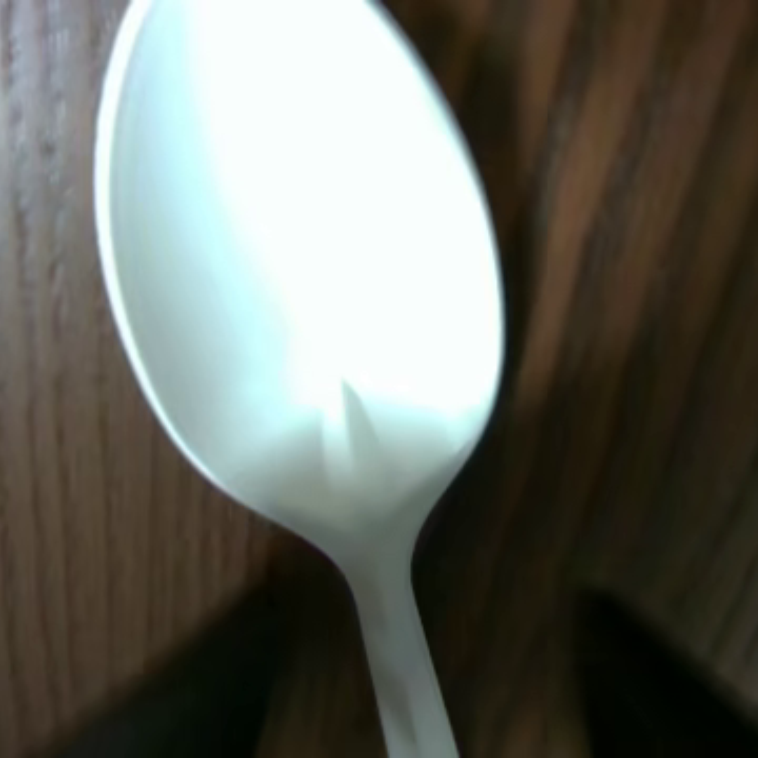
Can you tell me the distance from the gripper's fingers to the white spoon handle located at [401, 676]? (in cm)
Around 1.4 cm to the white spoon handle located at [401, 676].

